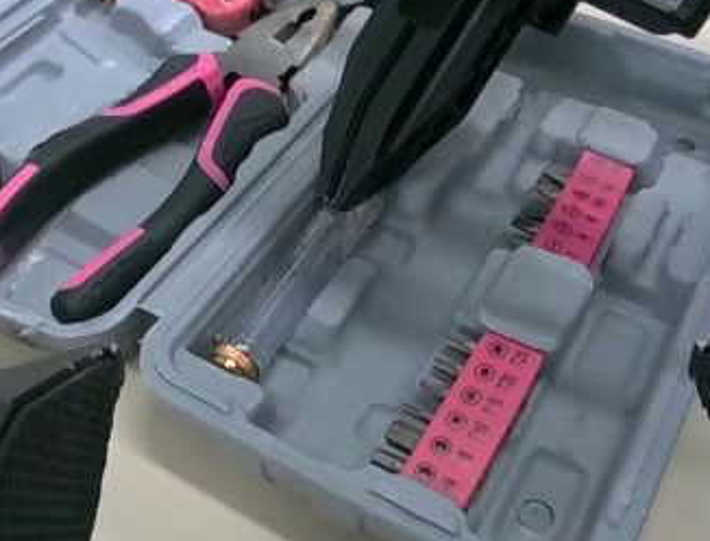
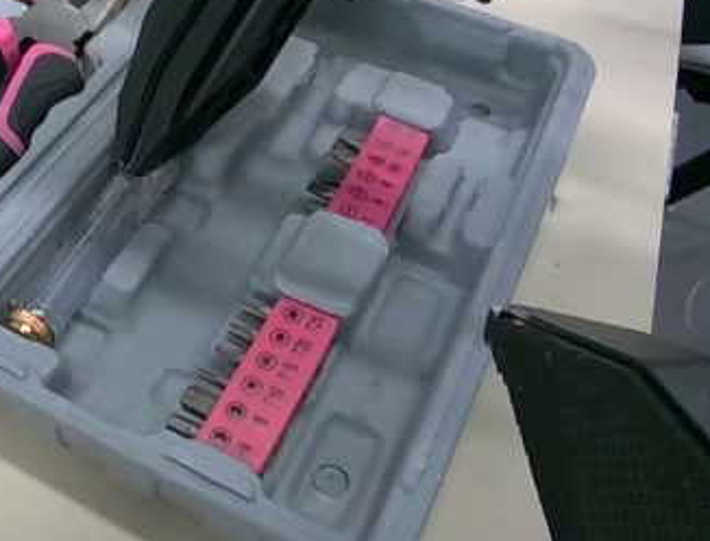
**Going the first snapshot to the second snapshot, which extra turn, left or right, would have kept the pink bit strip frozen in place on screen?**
Left

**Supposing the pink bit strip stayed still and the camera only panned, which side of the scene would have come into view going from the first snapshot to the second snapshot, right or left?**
Right

